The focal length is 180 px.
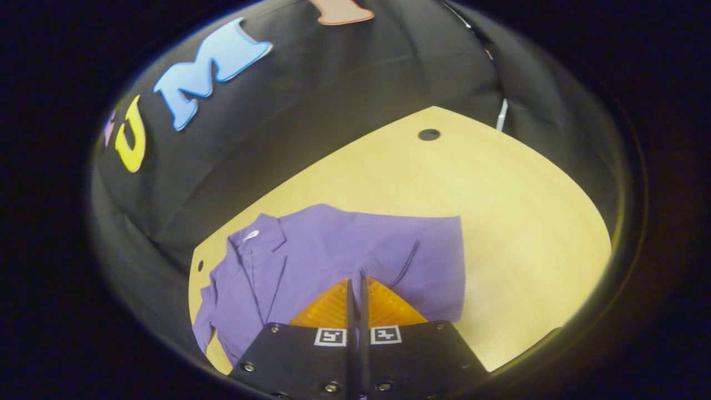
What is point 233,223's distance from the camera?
1.687 ft

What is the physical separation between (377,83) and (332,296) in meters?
0.51

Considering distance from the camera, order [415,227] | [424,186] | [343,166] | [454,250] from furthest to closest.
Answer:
[343,166] → [424,186] → [415,227] → [454,250]

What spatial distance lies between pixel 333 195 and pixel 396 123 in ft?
1.04

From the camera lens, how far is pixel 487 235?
0.579 ft

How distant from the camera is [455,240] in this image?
0.19 metres

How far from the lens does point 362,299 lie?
0.10 metres

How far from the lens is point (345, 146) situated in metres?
0.49

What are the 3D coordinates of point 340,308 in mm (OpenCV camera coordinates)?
(-10, 73, 91)

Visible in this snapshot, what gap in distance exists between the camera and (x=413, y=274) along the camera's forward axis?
0.18 meters

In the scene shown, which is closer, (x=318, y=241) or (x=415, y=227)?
(x=415, y=227)

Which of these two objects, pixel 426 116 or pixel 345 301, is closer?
pixel 345 301

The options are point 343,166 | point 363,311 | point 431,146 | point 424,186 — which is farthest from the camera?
point 343,166

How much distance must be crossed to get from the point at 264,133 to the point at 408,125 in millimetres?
389

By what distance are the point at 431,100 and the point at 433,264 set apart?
54.0 centimetres

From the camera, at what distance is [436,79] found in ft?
1.20

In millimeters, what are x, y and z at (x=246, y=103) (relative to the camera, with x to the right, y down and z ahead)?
(-268, -281, 304)

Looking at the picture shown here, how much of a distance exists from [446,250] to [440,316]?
0.09m

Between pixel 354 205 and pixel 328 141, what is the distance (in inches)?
10.37

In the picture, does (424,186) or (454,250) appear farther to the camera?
(424,186)

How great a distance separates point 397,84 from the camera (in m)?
0.38

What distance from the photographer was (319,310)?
3.42 inches

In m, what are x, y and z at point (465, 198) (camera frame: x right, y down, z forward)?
(0.162, -0.011, 0.227)
